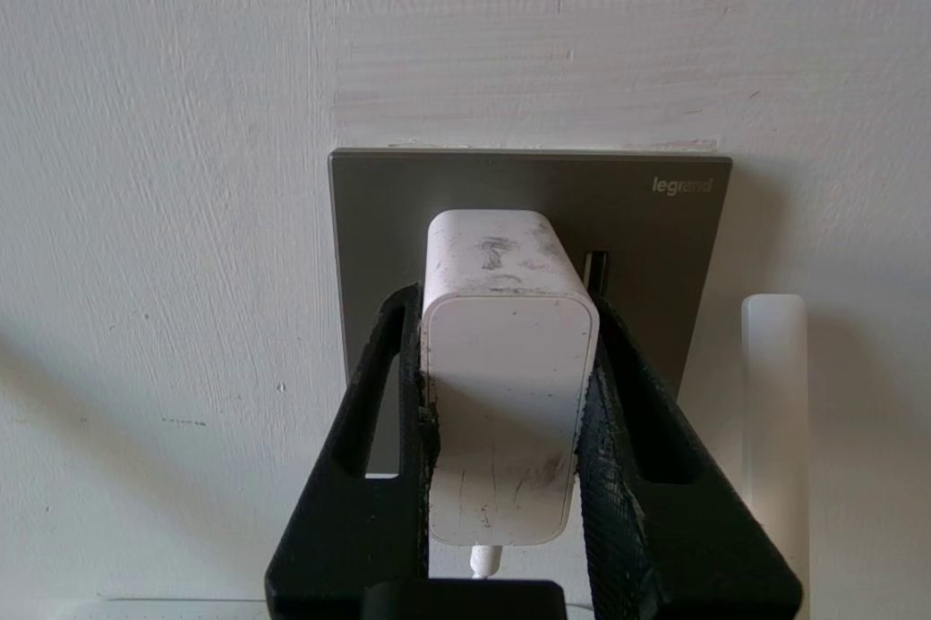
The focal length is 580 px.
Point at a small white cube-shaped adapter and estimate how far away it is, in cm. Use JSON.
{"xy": [504, 376], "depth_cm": 10.3}
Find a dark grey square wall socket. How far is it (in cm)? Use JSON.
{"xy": [641, 232], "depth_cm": 13.0}
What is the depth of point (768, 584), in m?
0.07
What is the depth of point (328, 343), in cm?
15.5
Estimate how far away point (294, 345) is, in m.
0.15
